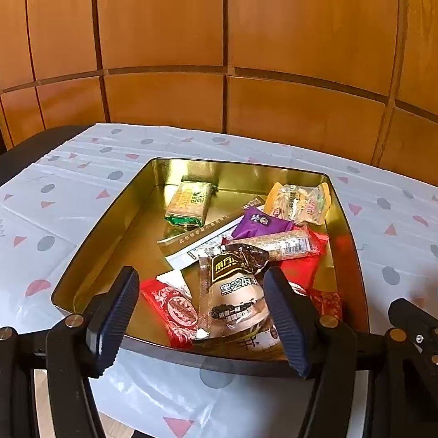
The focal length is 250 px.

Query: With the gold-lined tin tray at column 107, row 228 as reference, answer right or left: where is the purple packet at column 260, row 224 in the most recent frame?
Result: right
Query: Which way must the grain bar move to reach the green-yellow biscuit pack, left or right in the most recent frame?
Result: left
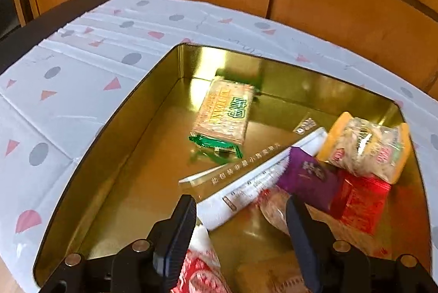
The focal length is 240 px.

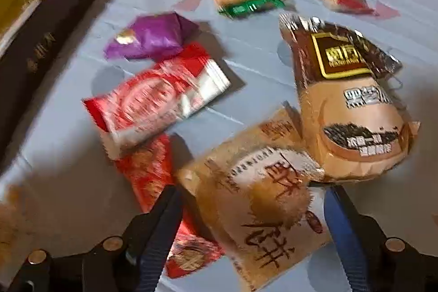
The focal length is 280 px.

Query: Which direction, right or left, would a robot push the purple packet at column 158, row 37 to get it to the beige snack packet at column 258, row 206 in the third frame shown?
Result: right
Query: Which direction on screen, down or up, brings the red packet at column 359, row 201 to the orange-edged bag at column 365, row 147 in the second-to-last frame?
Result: up
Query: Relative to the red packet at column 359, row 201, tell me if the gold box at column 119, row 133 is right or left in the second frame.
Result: left
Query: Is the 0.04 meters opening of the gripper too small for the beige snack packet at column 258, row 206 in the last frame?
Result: yep
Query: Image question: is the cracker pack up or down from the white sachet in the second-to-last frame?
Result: up
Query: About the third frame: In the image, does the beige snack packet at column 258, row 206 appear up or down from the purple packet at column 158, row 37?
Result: down
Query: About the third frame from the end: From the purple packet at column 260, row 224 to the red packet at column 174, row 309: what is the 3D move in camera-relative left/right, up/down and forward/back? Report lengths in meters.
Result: left 0.095, down 0.071, back 0.077
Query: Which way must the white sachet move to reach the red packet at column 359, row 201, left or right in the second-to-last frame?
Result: right
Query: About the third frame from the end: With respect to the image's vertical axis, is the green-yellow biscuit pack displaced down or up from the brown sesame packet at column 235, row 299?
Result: up
